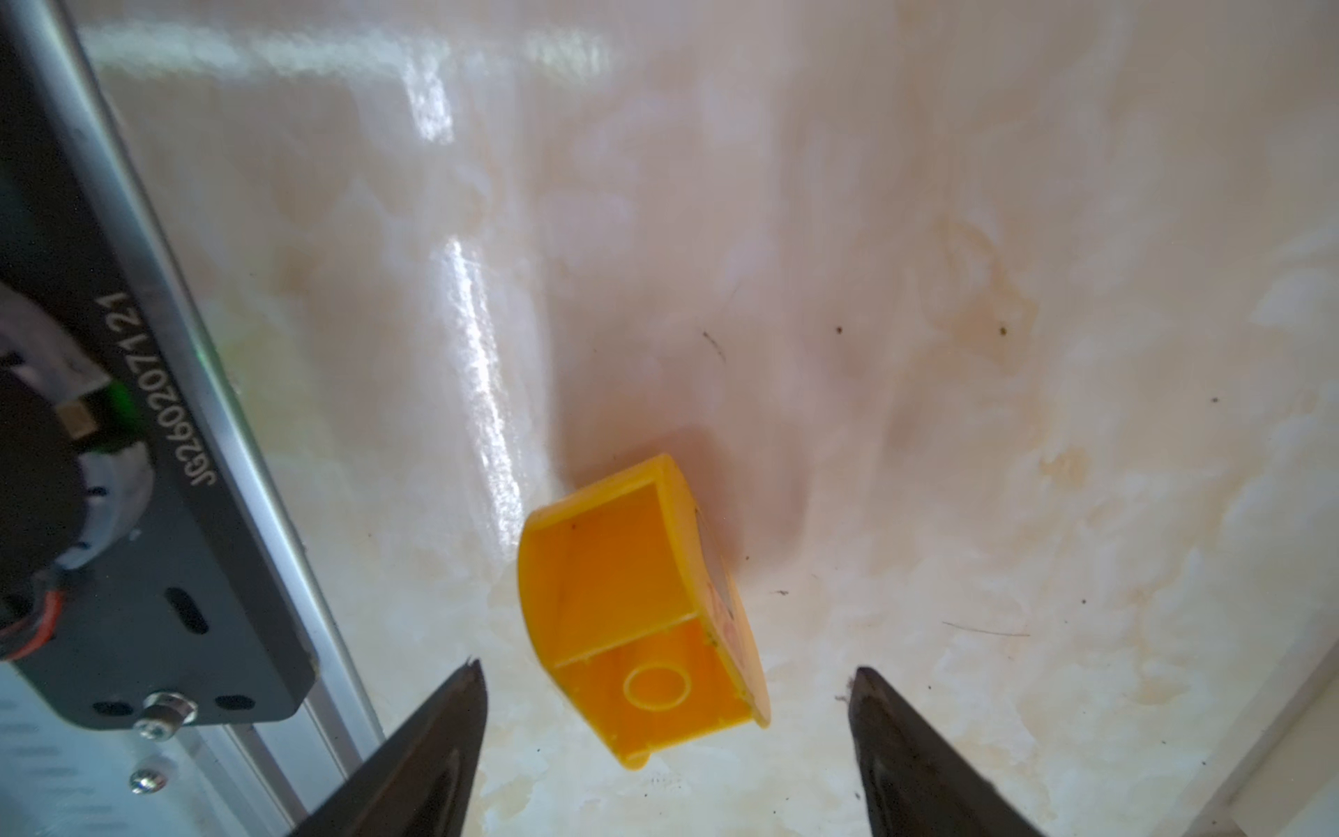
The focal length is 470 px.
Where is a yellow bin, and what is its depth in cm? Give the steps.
Position in the image: (630, 600)
Endpoints: (579, 491), (687, 739)
Size in the image = √((687 − 579)² + (739 − 491)²) = 270 px
Physical size ≈ 5.2 cm
Depth = focal length × physical size / size in the image = 470 × 5.2 / 270 = 9.1 cm
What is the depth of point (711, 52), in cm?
8.1
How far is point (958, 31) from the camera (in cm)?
8.1
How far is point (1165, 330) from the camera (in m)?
0.11
